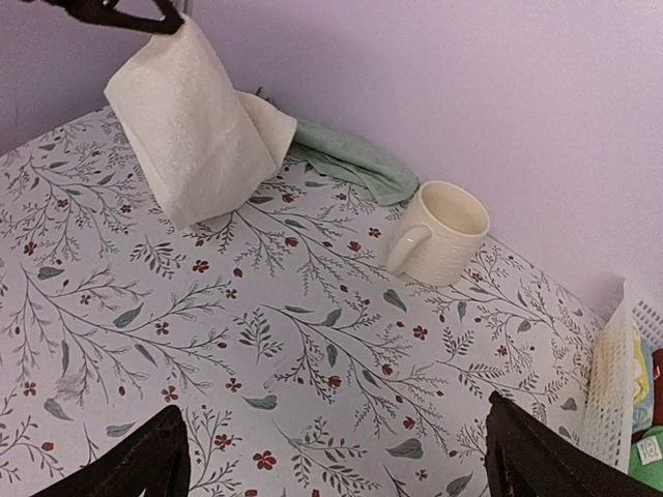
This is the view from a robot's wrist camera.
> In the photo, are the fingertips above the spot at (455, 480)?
Yes
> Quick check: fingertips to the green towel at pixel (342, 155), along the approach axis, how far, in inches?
17.3 inches
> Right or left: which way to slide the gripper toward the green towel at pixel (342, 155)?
Right
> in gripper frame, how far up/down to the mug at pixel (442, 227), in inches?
1.6 inches down
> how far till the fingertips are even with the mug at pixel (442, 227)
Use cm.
25.6 centimeters
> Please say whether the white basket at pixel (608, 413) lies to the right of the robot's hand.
Yes
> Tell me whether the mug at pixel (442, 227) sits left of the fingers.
No
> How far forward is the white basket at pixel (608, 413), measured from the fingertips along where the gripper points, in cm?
9.5 centimeters
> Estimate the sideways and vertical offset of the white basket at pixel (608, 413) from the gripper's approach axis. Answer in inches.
11.0 inches to the right, 6.9 inches down
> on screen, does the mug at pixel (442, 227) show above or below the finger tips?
Above
